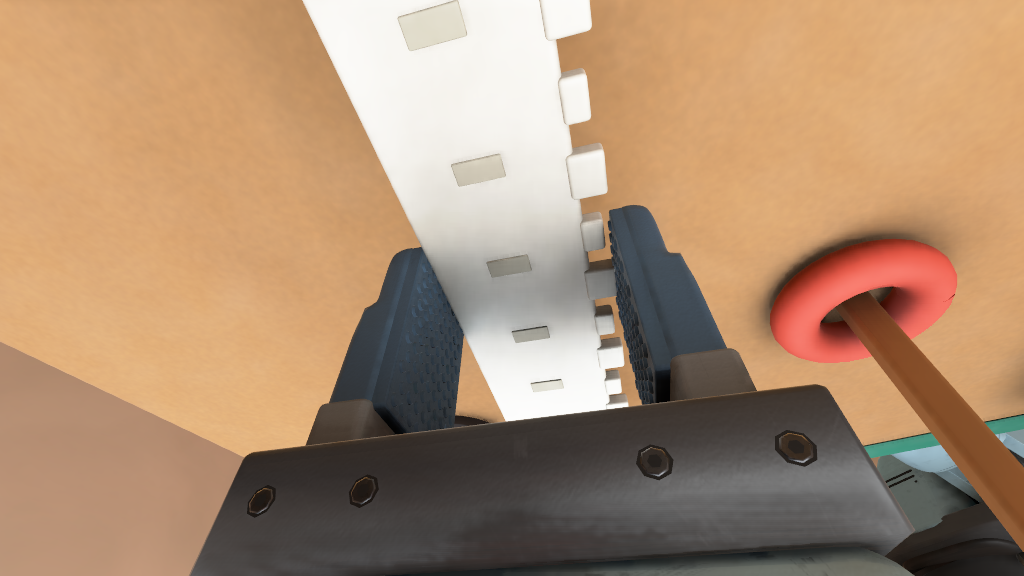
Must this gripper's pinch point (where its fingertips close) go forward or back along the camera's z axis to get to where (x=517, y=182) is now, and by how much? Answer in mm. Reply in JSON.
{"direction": "back", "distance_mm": 27}

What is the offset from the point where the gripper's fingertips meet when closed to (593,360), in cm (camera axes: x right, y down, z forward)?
(2.4, 2.9, 2.2)

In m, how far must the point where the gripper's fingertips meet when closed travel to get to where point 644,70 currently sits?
0.11

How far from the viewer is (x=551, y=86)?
0.293 feet

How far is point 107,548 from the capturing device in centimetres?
84.8

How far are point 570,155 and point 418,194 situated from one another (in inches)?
1.51

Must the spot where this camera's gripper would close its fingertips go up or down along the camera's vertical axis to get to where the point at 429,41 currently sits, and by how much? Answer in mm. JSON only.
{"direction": "up", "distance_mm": 44}

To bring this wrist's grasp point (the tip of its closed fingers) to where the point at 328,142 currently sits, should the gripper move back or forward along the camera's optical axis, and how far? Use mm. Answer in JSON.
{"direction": "forward", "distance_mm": 66}

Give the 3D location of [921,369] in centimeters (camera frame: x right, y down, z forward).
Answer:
(20.3, 4.0, 21.3)

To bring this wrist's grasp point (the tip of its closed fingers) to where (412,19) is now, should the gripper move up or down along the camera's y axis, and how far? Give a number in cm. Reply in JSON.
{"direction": "up", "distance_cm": 4.7}

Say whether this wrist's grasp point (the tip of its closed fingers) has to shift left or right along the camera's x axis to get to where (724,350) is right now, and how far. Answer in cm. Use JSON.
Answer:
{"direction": "right", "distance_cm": 3.2}

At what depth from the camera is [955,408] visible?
19.7 cm

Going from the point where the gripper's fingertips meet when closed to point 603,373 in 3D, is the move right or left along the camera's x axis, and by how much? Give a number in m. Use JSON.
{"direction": "right", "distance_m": 0.029}

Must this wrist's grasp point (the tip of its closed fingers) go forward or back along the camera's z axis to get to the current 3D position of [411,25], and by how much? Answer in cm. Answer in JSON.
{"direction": "back", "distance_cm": 5.0}

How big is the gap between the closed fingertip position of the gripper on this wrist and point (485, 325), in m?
0.02

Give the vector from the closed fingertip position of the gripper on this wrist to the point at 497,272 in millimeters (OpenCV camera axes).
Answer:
(-9, -1, -8)

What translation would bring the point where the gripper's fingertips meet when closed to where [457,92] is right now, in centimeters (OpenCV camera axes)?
(-1.6, -3.8, -4.1)

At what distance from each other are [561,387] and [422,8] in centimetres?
12.8

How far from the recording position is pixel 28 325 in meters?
0.28
